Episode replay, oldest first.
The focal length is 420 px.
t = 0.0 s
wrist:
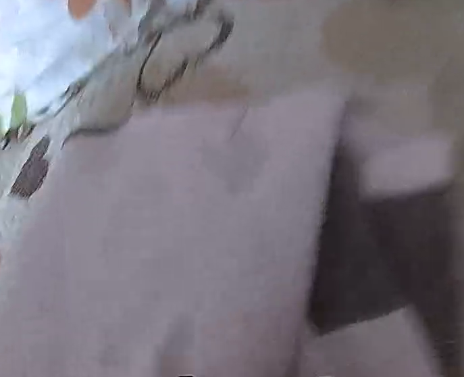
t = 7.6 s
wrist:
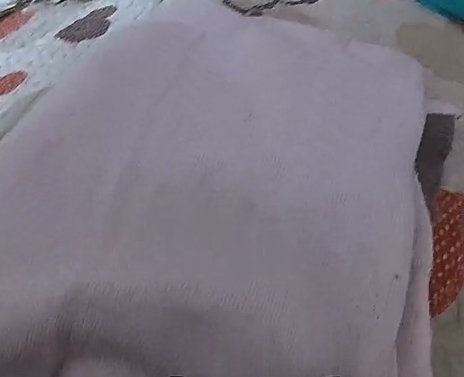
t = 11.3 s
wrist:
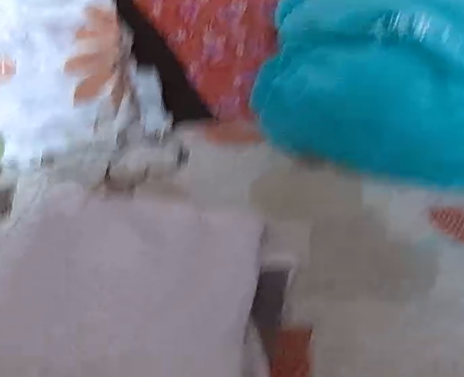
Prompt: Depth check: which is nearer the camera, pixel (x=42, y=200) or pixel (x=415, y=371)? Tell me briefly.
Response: Going with pixel (x=415, y=371).

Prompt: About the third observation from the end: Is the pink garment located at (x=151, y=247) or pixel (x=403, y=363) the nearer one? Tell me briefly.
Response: Pixel (x=403, y=363) sits closer.

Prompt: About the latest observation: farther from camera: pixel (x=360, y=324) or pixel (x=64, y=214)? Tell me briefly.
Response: My answer is pixel (x=64, y=214).

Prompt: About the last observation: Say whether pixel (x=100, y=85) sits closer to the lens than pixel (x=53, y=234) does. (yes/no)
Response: No

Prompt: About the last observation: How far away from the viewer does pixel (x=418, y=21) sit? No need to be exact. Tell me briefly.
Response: Roughly 37 centimetres.

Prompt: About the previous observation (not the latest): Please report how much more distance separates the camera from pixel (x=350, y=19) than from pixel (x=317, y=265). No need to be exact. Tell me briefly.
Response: By about 22 centimetres.

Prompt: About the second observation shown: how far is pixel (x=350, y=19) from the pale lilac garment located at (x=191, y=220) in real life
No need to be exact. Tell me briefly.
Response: Approximately 29 centimetres.

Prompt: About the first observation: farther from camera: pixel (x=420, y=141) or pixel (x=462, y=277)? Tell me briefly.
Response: The more distant is pixel (x=420, y=141).

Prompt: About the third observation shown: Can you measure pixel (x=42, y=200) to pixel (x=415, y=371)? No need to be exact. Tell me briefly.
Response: Approximately 32 centimetres.

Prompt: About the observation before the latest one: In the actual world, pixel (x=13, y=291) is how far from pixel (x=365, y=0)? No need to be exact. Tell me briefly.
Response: Roughly 40 centimetres in a straight line.

